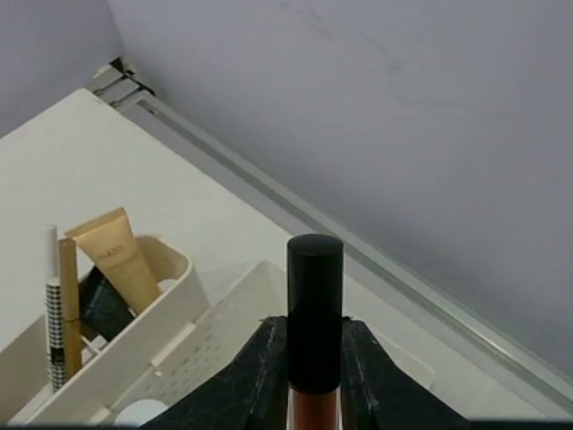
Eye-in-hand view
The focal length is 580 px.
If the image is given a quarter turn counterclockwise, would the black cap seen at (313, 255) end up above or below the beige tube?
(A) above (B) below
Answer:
A
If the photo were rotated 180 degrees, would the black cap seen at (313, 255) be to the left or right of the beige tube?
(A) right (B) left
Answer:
B
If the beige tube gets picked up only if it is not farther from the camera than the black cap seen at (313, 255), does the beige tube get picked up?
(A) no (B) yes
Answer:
A
